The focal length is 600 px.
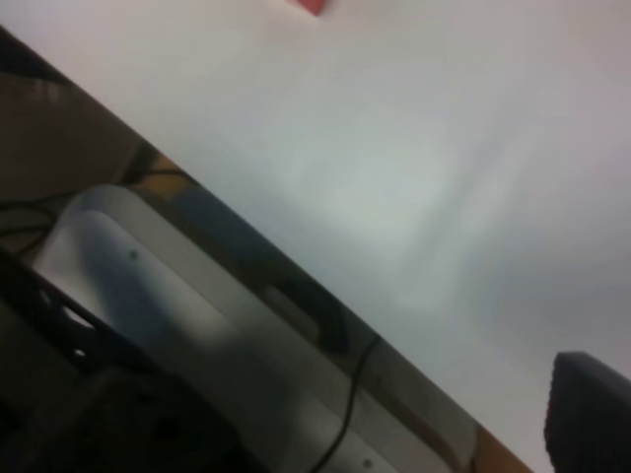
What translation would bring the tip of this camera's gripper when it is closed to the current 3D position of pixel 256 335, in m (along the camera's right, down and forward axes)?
(-0.054, 0.054, 0.392)

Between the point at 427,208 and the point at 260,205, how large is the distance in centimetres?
10.2

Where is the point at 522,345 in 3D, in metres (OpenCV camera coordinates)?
(0.109, 0.058, 0.324)

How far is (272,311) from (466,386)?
0.695 feet

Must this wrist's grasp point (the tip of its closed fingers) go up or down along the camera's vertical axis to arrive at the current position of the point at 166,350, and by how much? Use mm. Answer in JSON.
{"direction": "down", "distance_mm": 71}

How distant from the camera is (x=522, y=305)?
0.322 metres

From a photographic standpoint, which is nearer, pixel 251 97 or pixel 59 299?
pixel 251 97

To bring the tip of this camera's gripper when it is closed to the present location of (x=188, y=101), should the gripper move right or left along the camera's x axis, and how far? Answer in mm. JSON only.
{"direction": "left", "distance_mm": 83}

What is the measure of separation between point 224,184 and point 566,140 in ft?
0.646

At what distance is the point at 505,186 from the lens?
0.321m

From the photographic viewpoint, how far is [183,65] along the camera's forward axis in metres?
0.375

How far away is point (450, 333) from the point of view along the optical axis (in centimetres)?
33.7

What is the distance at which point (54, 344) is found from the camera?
433 millimetres

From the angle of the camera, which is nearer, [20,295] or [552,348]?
[552,348]

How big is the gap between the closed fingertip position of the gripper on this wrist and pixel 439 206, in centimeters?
22.8

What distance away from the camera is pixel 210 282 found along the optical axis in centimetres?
52.3

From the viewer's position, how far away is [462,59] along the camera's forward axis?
1.060 ft

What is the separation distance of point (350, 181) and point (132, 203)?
26.9 cm

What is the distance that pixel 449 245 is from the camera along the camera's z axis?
1.093 feet

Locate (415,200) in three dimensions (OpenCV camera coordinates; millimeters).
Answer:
(55, -21, 337)

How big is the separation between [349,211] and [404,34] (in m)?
0.102

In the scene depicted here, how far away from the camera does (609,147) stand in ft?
0.993

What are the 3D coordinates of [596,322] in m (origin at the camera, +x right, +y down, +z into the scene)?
(0.142, 0.044, 0.310)

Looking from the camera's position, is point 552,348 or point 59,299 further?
point 59,299

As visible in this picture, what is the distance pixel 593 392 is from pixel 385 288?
9.72 inches
